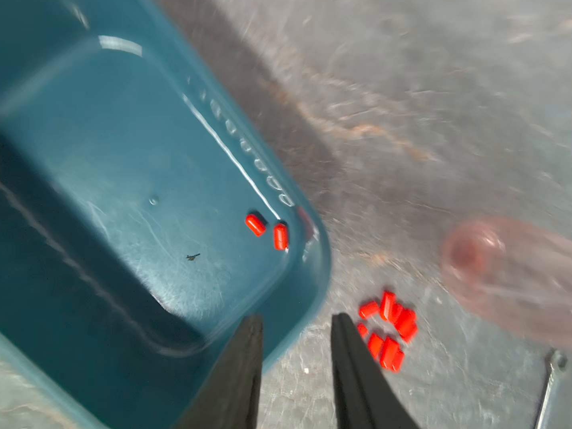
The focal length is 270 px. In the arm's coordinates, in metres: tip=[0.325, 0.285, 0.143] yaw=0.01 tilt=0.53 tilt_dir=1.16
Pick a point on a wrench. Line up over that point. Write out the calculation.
Wrench: pixel (550, 386)
Where the gripper would land: (261, 251)
Error right in the picture ≈ 0.316 m
Error up in the picture ≈ -0.153 m
Picture right, in the arm's axes = (cos(yaw), sin(yaw)) = (cos(0.01), sin(0.01)) = (1.000, 0.010)
Picture up, in the arm's axes = (-sin(yaw), cos(yaw)) = (-0.010, 1.000)
Move = error right × picture right + error up × picture up = 0.316 × (1.000, 0.010) + (-0.153) × (-0.010, 1.000) = (0.318, -0.150) m
Target = tip + move = (0.325, 0.285) + (0.318, -0.150) = (0.643, 0.135) m
Distance to move = √(0.318² + (-0.150)²) = 0.352 m
Lined up to begin with (within 0.02 m)? 0.352 ≥ 0.02, so no
